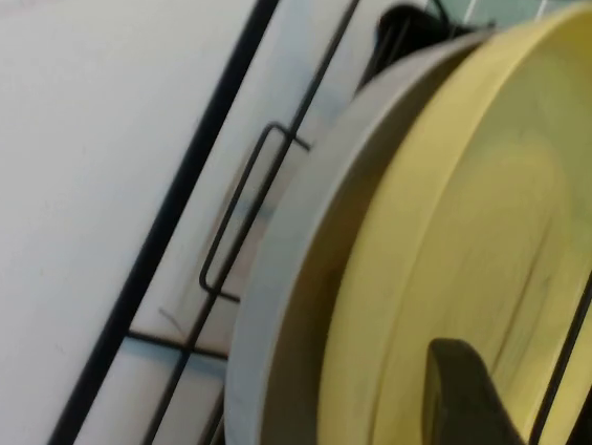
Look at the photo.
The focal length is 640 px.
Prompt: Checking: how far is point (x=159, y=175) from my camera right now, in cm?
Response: 24.8

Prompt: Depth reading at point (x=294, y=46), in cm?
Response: 28.5

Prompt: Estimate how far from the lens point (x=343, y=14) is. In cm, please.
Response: 30.3

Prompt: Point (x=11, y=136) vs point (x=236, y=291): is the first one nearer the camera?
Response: yes

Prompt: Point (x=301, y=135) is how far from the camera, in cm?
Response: 30.3

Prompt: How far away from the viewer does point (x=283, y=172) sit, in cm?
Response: 29.9

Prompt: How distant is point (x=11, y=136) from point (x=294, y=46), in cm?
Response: 13.2

